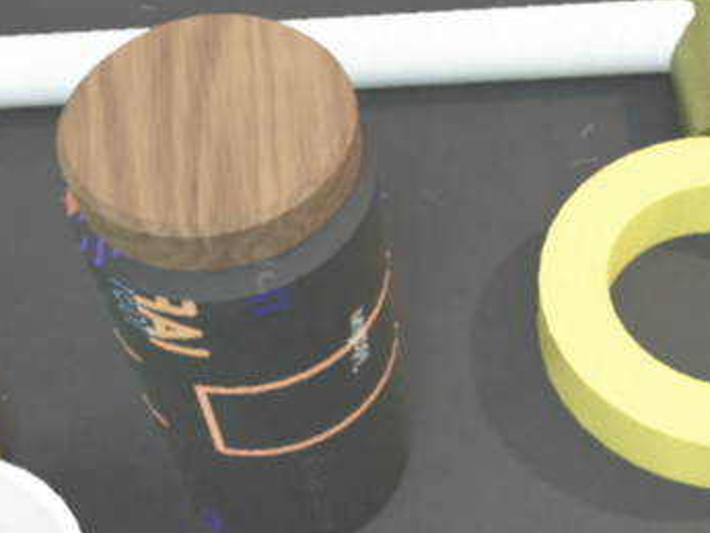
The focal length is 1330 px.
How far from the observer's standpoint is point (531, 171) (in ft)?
1.507

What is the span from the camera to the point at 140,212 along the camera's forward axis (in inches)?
10.55

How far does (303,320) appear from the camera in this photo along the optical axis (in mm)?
291

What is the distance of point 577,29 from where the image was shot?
1.525 ft

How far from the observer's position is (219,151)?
276 millimetres

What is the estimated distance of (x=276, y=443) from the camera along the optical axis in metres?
0.326

